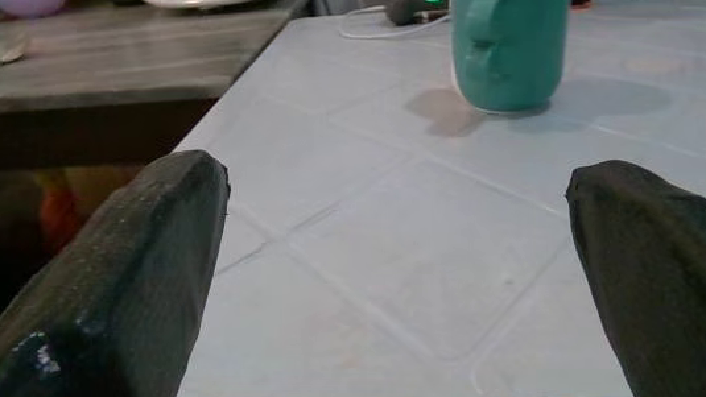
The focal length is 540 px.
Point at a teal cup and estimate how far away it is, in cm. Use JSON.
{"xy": [508, 7], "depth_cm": 34.0}
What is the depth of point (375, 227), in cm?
26.8
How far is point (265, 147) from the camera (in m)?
0.374
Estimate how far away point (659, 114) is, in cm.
36.7
